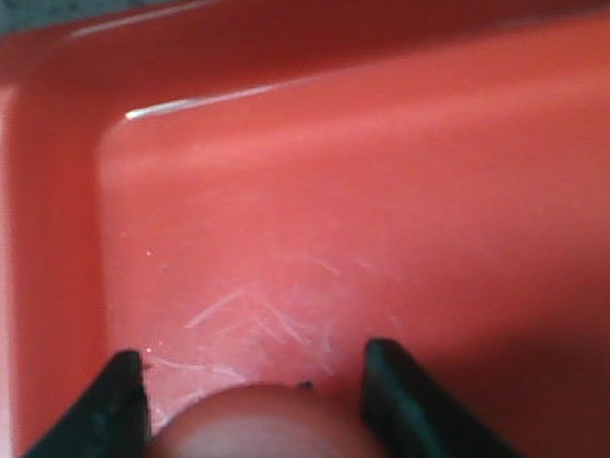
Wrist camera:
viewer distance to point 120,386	9.8 centimetres
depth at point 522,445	16.5 centimetres
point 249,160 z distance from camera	18.7 centimetres
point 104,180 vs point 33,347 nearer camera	point 33,347
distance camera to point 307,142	18.7 centimetres
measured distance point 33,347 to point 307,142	8.2 centimetres
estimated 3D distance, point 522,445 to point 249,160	9.0 centimetres
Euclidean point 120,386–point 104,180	10.2 centimetres
